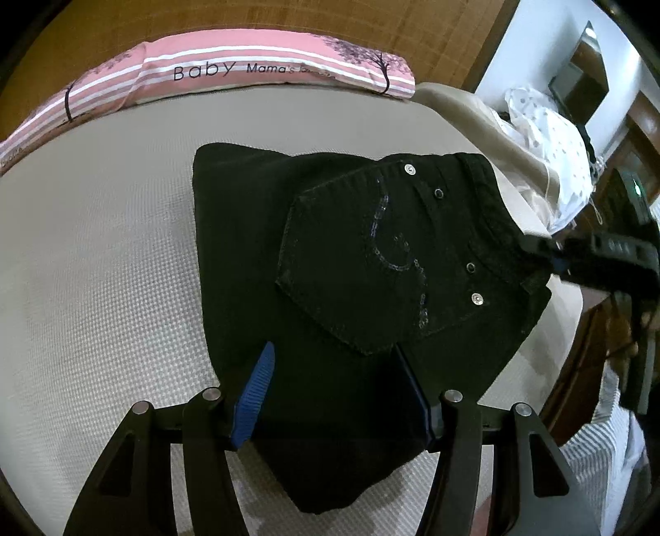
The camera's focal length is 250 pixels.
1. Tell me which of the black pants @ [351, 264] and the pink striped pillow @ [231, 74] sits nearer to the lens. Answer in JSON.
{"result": "black pants"}
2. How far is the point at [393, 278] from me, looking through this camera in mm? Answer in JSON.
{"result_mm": 150}
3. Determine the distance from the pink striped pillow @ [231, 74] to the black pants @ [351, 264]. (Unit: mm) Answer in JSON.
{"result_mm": 368}
